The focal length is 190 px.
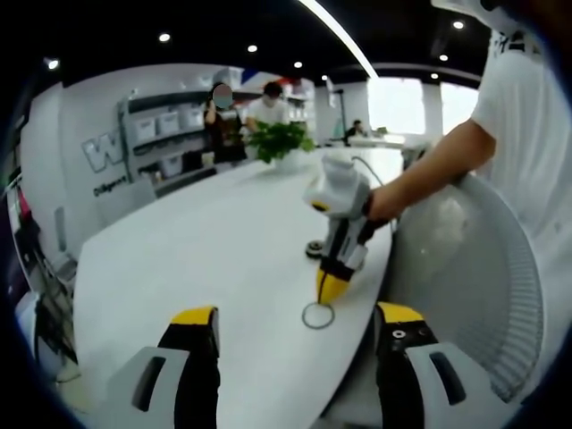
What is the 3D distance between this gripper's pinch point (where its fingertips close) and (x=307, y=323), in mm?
143

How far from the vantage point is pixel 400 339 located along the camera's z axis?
0.212 feet

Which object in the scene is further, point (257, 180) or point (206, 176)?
point (206, 176)

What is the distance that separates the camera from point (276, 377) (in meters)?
0.162

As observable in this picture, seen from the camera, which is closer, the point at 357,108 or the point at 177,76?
the point at 177,76

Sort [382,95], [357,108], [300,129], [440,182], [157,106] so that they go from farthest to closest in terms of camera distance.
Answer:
[357,108] → [382,95] → [157,106] → [300,129] → [440,182]

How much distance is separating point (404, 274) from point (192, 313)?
0.316m

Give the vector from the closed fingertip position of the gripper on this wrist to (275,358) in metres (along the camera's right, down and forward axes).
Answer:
(-0.025, 0.110, 0.070)

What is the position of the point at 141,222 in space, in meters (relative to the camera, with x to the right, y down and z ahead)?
(-0.664, 0.013, 0.641)

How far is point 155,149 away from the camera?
1983mm

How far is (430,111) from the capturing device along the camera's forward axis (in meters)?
3.376

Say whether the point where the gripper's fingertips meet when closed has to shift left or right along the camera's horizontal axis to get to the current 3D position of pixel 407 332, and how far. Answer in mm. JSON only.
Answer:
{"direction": "right", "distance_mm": 52}

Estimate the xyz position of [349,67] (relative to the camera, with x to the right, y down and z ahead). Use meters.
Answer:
(1.436, -3.922, 3.566)

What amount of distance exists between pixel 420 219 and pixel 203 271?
45.2 centimetres

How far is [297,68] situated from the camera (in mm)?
3783

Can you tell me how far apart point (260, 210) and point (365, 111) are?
5.274 metres

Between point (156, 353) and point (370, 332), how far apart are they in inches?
10.11

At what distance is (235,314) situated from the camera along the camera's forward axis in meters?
0.252

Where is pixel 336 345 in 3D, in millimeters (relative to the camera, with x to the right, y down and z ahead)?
(54, 155, 194)

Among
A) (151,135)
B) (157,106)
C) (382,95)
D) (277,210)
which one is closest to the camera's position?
(277,210)

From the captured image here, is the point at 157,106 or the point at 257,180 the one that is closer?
the point at 257,180

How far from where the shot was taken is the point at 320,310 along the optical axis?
24.8 cm

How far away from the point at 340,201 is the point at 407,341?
7.04 inches

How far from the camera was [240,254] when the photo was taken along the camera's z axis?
39.3 centimetres

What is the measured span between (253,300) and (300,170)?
2.954 ft

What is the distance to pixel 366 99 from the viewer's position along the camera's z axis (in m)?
4.222

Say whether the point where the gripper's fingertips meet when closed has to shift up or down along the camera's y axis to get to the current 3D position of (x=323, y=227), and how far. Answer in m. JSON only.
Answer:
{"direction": "up", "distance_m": 0.041}
